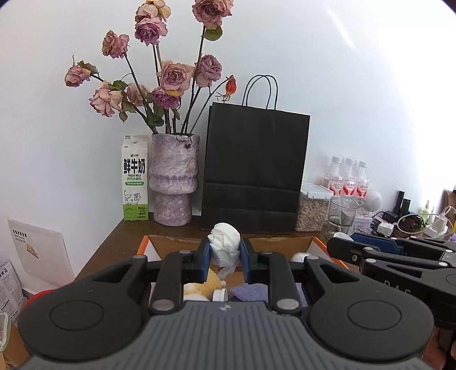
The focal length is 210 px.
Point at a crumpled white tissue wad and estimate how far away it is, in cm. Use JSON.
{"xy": [225, 242], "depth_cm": 13.0}
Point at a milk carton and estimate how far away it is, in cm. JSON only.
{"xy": [134, 182], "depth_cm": 52.8}
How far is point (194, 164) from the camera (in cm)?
53.2
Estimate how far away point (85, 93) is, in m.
0.53
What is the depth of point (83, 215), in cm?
64.5
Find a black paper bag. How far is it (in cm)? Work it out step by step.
Pixel: (254, 170)
Endpoints: (204, 165), (302, 175)
Apparent size = sqrt((302 - 204)**2 + (175 - 165)**2) = 99 px
True size ~ 25.1 cm
Depth = focal length * true size / apparent size = 210 * 25.1 / 99 = 53.2 cm
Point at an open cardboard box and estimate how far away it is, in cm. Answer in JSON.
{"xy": [174, 242], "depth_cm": 36.3}
